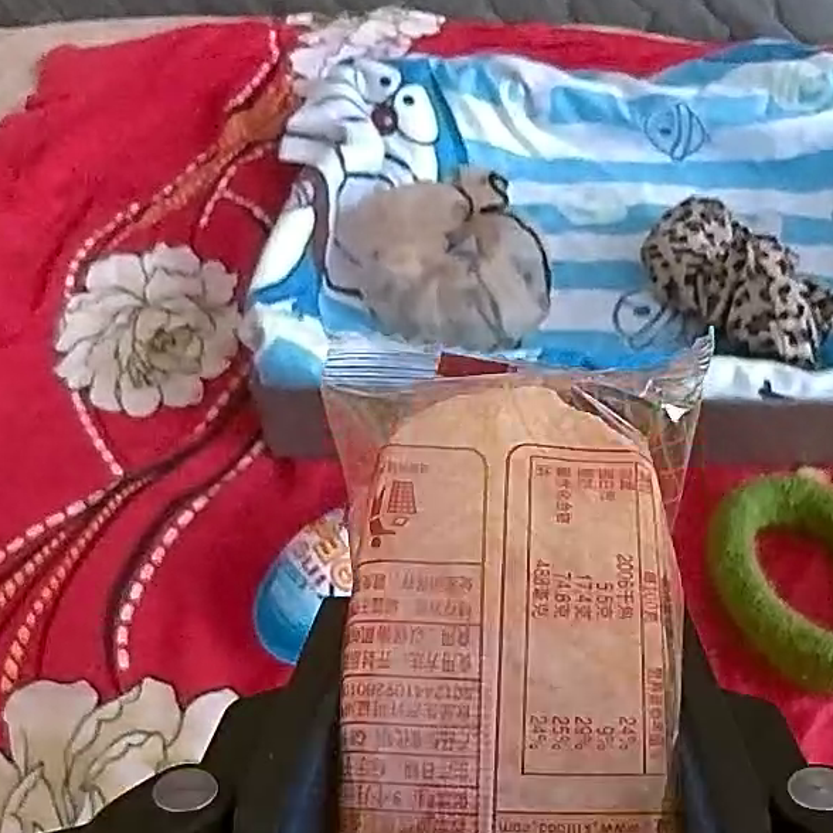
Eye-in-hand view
**Would the leopard scrunchie near 740,276 have to move leftward in the picture to reach its centre?**
yes

**If arms enter from the left and right edges of the photo and the nearer arm always does the grasp, should the right arm take the grey tray near 811,425?**
yes

**With left and right reversed by mistake, which of the leopard scrunchie near 740,276 or the small blue packet near 301,574 would be picked as 'the one on the right'?**
the small blue packet

**If each half of the frame held a separate inventory, which half's inventory, right or left, would be missing the blue striped cartoon cloth near 754,149?**
left

